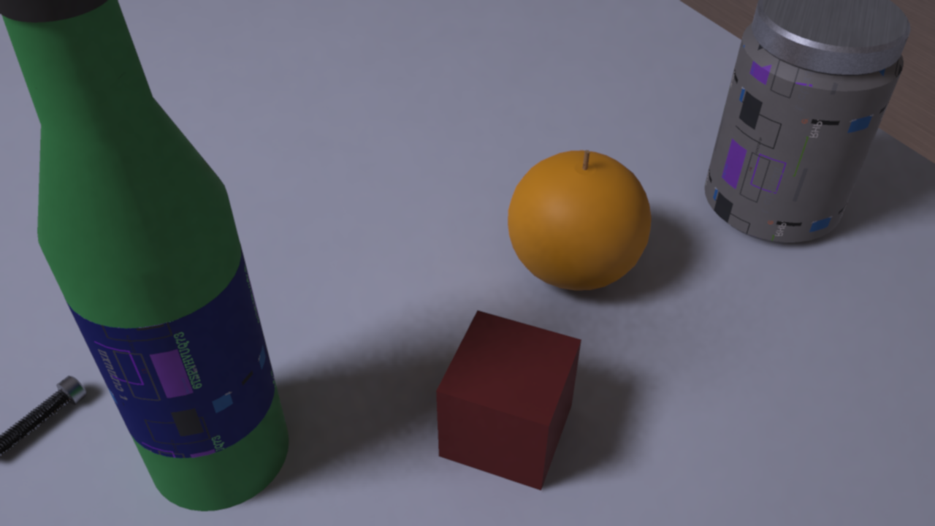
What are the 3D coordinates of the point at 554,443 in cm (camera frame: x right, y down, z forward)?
(3.7, 7.7, 36.1)

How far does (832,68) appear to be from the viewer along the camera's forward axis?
38.9 centimetres

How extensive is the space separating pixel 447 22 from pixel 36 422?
413 millimetres

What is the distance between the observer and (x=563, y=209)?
39.8 centimetres

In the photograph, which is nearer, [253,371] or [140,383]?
[140,383]

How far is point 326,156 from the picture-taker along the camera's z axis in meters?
0.525

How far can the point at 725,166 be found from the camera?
1.500 ft

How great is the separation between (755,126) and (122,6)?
499 millimetres

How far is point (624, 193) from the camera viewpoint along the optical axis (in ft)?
1.324

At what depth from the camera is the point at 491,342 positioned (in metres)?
0.355

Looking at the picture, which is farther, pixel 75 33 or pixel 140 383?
pixel 140 383

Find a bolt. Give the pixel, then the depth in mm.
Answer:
(43,412), 376 mm

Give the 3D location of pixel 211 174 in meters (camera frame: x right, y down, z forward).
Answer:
(-0.083, -0.029, 0.275)

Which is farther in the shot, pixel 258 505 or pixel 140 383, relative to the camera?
pixel 258 505

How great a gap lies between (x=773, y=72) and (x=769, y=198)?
0.233ft

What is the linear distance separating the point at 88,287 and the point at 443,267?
221 mm

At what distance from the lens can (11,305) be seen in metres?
0.433

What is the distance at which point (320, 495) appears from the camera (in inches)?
14.01
